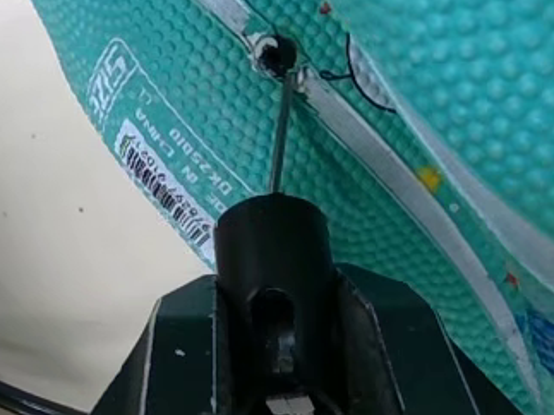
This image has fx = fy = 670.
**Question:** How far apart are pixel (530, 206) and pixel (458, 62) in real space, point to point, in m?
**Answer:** 0.017 m

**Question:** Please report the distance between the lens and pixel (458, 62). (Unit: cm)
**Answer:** 7.0 cm

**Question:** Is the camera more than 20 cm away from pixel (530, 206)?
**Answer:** no

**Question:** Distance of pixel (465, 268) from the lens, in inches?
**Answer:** 4.4 in

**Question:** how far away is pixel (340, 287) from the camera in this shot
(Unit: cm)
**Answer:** 9.3 cm

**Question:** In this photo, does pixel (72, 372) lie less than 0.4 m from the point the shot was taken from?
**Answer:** yes

